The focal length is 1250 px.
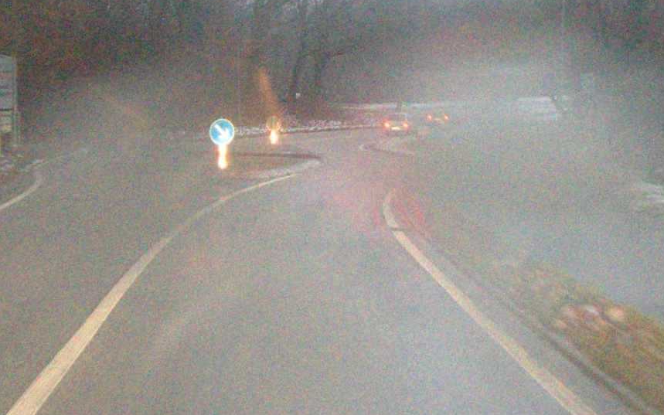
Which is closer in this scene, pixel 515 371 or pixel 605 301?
pixel 515 371

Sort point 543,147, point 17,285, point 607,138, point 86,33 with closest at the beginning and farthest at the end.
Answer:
point 17,285
point 607,138
point 543,147
point 86,33

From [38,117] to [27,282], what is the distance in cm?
4091

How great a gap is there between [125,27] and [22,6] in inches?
834

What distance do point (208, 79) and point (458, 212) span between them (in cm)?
1345

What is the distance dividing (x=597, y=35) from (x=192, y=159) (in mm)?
33750

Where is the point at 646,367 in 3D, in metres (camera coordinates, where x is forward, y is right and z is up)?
(7.27, 1.79, -0.86)

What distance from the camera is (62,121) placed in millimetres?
55867

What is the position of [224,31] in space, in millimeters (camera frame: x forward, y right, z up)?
(29674, -2573, 4031)

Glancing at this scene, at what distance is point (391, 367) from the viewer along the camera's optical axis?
7881 mm

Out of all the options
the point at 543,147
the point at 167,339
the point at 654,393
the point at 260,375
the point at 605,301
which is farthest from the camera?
the point at 543,147

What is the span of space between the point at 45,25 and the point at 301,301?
4922cm

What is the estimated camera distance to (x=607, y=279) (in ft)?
36.9

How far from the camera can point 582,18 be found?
195 ft

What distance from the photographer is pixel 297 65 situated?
1183 inches

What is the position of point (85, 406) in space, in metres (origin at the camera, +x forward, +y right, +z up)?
(7.07, -1.39, -1.06)

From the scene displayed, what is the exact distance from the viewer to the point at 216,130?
30067 mm

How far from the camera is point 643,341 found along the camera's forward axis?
25.8ft

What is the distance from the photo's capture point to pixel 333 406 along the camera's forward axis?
6.91 metres

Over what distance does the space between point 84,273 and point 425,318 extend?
3.77m

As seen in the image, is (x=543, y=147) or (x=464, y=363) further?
(x=543, y=147)

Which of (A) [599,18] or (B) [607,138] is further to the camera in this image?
(A) [599,18]

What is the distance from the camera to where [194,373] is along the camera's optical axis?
758cm
